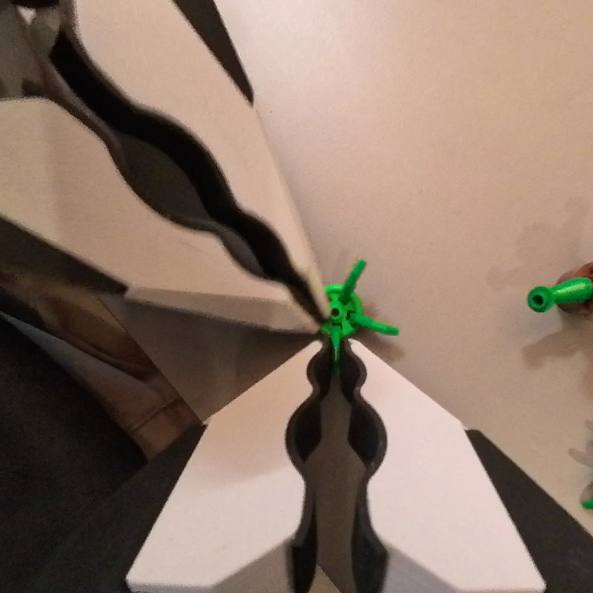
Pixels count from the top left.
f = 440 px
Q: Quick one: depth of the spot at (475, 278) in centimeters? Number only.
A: 15.2
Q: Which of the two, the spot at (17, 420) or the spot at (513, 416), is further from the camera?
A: spot at (17, 420)
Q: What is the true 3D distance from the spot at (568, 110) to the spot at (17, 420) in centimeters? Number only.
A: 22.1
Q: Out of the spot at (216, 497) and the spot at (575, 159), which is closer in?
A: spot at (216, 497)
